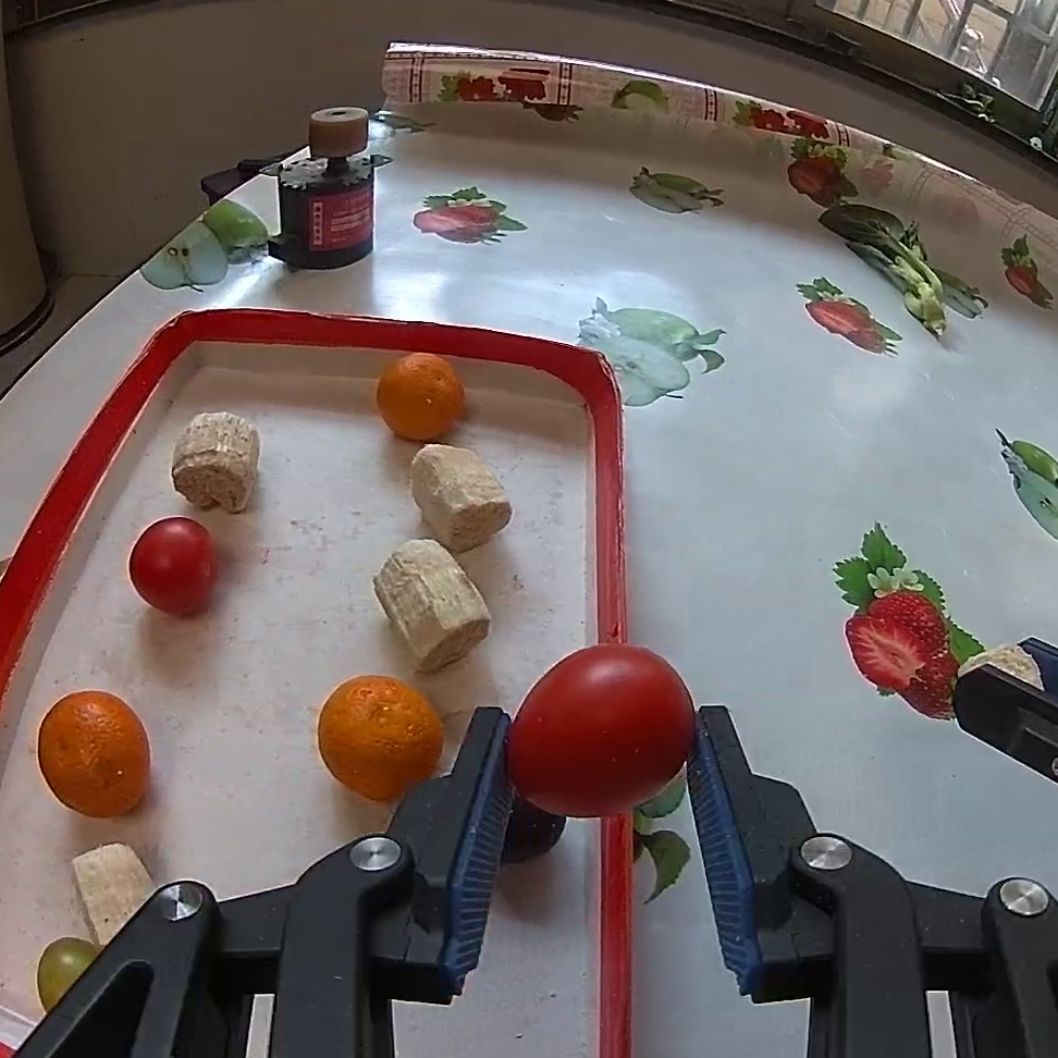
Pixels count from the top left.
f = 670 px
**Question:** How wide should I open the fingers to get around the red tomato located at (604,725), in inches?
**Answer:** 1.2in

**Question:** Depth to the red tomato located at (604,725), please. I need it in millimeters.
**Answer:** 106mm

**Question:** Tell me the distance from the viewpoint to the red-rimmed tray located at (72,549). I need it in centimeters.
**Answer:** 19.3cm

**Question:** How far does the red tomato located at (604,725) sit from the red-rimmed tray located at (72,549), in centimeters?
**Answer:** 21.6cm

